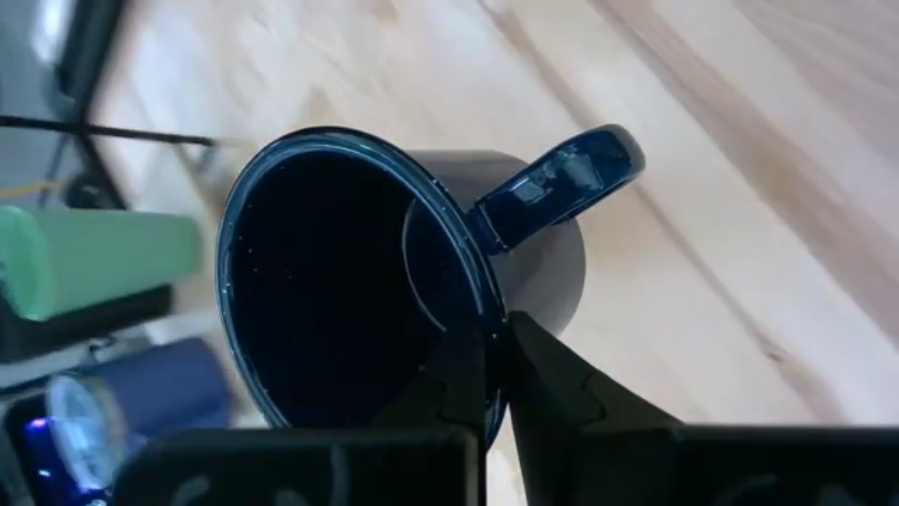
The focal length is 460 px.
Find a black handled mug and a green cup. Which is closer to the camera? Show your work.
Black handled mug: pixel (388, 245), depth: about 17.3 cm
Green cup: pixel (86, 257), depth: about 33.7 cm
Compare the depths: 17.3 < 33.7
Closer to the camera: black handled mug
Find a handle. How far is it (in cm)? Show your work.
Location: (594, 162)
Edge pixels: (537, 160), (573, 217)
Size in pixels = sqrt((573 - 537)^2 + (217 - 160)^2) = 67 px
Physical size: about 1.6 cm
Distance from the camera = focal length * physical size / size in pixels = 460 * 1.6 / 67 = 11.0 cm
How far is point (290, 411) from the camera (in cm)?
13.8
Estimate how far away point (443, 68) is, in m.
0.316
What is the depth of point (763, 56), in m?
0.222
